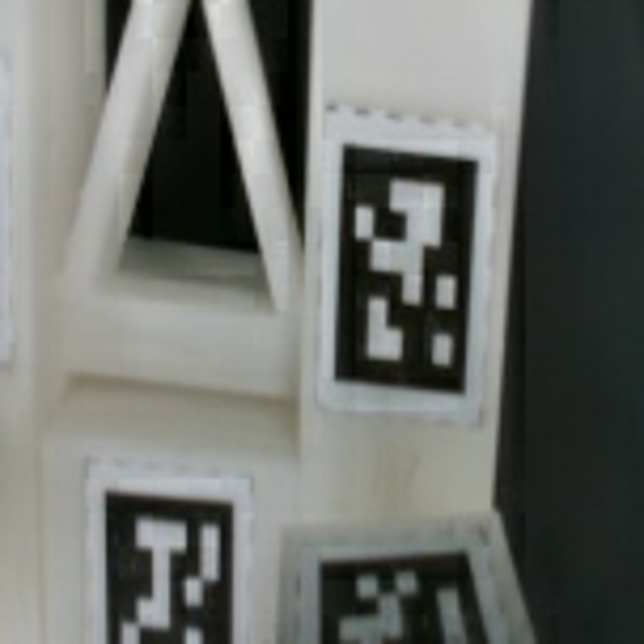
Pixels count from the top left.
the spot at pixel (103,514) depth (inches) ... 5.9
the spot at pixel (578,358) farther than the spot at pixel (285,383) by (inches) ... 1.4
Euclidean the spot at pixel (285,383)–the spot at pixel (607,69) (inches) ... 4.1
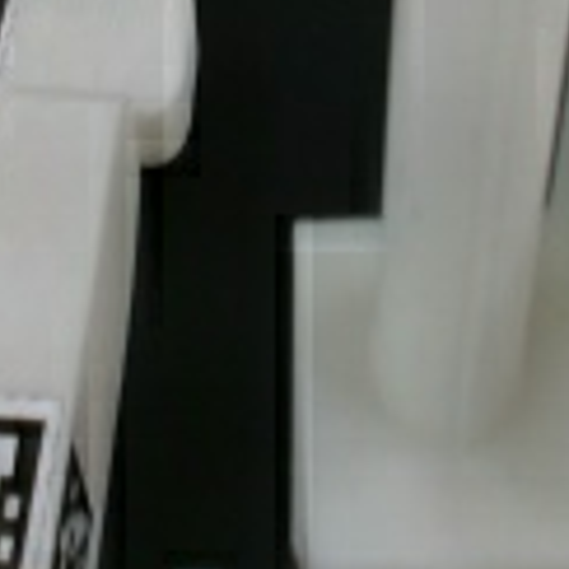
the spot at pixel (268,473) depth (inches) ... 7.1
Euclidean the spot at pixel (282,11)–the spot at pixel (179,100) (inches) ... 2.0
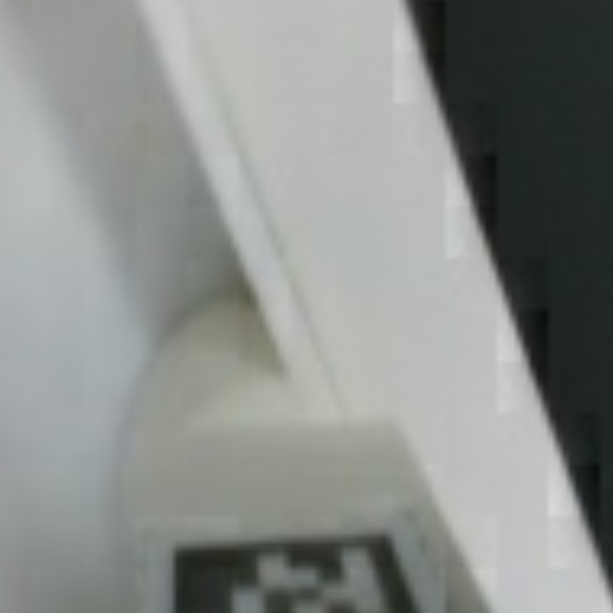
the spot at pixel (403,229) depth (inches) ... 4.7
Euclidean the spot at pixel (177,203)–the spot at pixel (577,351) (inches) ... 2.5
